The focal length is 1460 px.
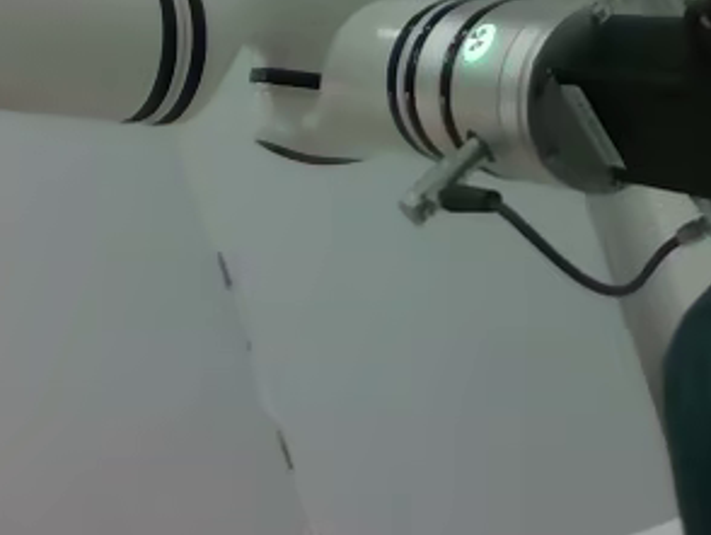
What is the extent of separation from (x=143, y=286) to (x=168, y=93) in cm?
109.0

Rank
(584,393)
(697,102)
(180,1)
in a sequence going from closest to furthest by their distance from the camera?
(697,102) → (180,1) → (584,393)

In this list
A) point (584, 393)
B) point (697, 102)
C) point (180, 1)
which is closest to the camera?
point (697, 102)

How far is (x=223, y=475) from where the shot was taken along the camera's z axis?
1.601 meters

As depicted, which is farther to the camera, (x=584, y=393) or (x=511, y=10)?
(x=584, y=393)

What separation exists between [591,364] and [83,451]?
0.547 meters

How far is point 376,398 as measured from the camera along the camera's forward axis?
61.73 inches

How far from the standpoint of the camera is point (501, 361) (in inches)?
59.81

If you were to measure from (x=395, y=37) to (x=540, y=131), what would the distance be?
7.7 cm

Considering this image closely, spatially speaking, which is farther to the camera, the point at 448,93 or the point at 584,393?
the point at 584,393

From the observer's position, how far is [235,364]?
1594 millimetres

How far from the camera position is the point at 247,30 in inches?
20.27

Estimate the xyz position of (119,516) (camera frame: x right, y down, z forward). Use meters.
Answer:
(-0.251, 0.265, 1.593)

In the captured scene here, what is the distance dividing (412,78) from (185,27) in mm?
86

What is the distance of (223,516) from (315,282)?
276mm

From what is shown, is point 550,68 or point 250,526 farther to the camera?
point 250,526

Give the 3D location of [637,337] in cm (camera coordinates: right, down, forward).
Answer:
(28.0, 7.0, 144.6)

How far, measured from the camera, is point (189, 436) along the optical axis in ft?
5.235

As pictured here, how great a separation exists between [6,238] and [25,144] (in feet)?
0.334

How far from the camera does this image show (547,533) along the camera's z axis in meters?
1.543

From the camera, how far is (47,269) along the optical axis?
1575 mm

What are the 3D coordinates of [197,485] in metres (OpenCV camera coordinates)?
(-0.170, 0.234, 1.599)

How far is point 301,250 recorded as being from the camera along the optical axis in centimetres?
155.2
